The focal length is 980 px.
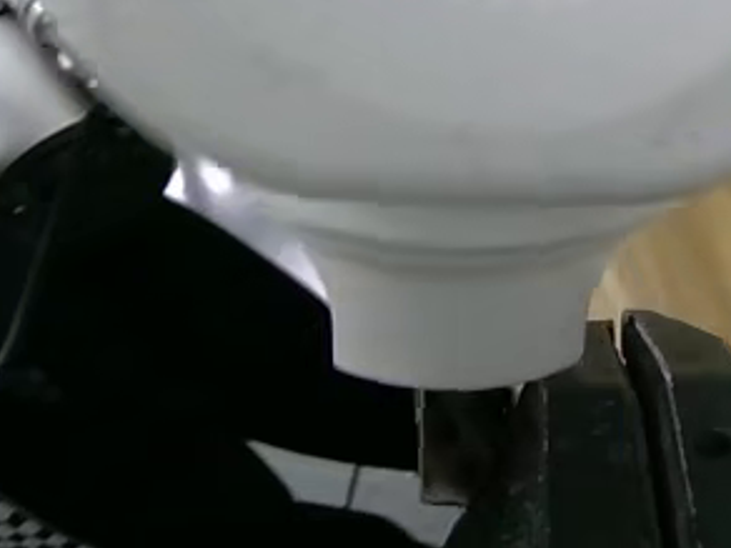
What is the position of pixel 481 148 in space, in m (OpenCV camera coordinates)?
(0.007, -0.007, 0.054)

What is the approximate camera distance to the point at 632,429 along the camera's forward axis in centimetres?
7.1

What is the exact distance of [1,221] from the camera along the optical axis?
1.227 ft

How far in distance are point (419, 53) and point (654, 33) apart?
0.013 meters

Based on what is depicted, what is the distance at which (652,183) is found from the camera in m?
0.055

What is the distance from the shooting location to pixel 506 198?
57mm

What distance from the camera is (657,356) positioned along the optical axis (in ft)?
0.256

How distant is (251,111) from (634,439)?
36 mm

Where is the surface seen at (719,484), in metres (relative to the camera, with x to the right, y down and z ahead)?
(0.024, 0.014, 0.064)

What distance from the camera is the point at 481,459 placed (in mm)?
74

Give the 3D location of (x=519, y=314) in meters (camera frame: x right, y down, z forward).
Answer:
(0.010, 0.003, 0.065)

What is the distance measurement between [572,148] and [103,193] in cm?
33.7

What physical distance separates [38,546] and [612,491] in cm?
74.9

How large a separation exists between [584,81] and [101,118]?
320mm

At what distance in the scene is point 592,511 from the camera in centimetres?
6.5

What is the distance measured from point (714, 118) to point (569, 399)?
2.9 centimetres

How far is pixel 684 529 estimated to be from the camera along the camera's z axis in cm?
6.2

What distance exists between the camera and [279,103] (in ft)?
0.184
